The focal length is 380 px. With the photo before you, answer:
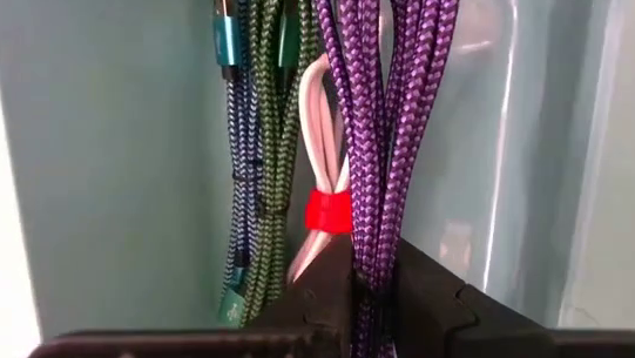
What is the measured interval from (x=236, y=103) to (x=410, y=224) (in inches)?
3.31

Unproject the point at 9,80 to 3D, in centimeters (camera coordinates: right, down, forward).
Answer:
(-7.9, -2.5, 10.1)

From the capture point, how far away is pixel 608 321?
0.140 meters

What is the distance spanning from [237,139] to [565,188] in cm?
12.3

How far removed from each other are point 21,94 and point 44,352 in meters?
0.095

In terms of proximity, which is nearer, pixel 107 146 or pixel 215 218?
pixel 107 146

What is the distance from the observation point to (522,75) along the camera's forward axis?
132 mm

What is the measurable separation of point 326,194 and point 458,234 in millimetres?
64

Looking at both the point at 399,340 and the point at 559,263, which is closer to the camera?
the point at 399,340

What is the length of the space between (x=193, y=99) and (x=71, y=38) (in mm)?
48

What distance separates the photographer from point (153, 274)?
5.63 inches

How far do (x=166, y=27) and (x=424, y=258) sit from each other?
0.119 m

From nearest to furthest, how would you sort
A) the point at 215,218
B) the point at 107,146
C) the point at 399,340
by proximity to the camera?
the point at 399,340 → the point at 107,146 → the point at 215,218

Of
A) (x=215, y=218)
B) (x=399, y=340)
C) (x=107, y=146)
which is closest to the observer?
(x=399, y=340)

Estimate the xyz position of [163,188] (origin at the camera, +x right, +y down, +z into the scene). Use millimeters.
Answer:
(-58, 4, 146)

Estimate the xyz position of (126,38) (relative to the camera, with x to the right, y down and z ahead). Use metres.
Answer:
(-0.062, -0.046, 0.126)

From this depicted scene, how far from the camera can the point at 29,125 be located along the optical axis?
10.6cm

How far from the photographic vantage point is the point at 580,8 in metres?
0.123

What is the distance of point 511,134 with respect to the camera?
0.137 meters

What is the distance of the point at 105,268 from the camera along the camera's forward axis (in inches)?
4.99

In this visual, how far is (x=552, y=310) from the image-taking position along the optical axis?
146mm

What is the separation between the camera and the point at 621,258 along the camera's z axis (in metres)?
0.134

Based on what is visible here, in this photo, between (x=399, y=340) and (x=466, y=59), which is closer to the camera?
(x=399, y=340)
